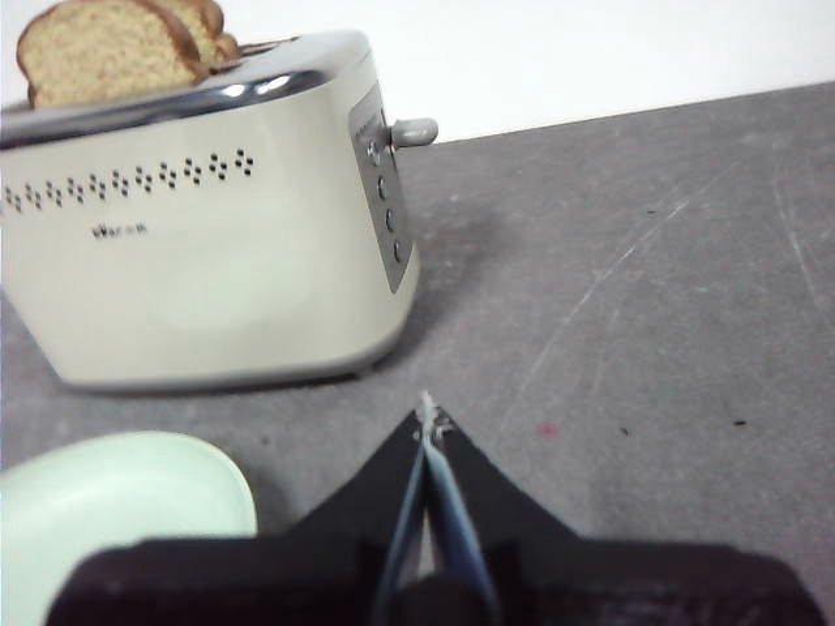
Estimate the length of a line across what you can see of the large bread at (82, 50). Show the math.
Real size ≈ 9.4 cm
Edges: (18, 61), (189, 34)
Apparent size = √((189 − 18)² + (61 − 34)²) = 173 px
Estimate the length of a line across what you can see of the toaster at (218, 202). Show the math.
Real size ≈ 17.5 cm
Edges: (205, 80), (238, 384)
Apparent size = √((238 − 205)² + (384 − 80)²) = 306 px
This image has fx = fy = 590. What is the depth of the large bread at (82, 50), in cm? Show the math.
Distance from the camera = focal length × real size / apparent size = 590 × 9.4 / 173 = 32.1 cm
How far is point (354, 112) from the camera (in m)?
0.311
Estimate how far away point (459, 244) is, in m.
0.497
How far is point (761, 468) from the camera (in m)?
0.258
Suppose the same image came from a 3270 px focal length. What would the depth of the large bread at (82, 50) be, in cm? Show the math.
Distance from the camera = focal length × real size / apparent size = 3270 × 9.4 / 173 = 177.7 cm
